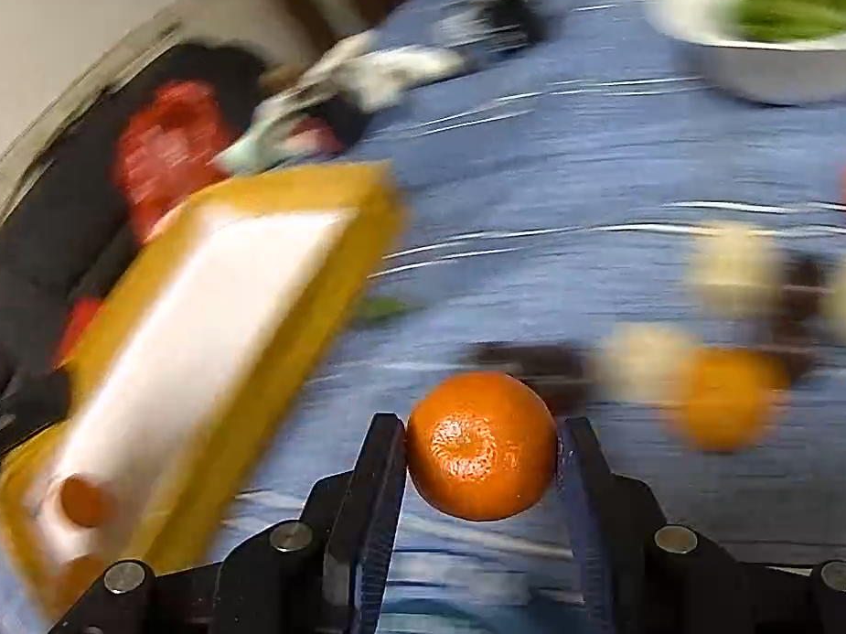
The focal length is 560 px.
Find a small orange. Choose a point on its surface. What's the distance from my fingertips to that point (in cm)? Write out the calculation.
Where the fingertips would meet: at (480, 439), depth ≈ 12.9 cm
Small orange: at (481, 435), depth ≈ 12.1 cm
Forward = object depth - fingertip depth = 12.1 - 12.9 = -0.8 cm
Right of the fingertips ≈ 0.0 cm
Down from the fingertips ≈ -0.3 cm
Straight-line distance = √(forward² + right² + down²) = √((-0.8)² + 0.0² + (-0.3)²) = 0.9 cm
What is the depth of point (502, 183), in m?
0.312
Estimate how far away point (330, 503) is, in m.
0.087
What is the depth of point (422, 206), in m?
0.338
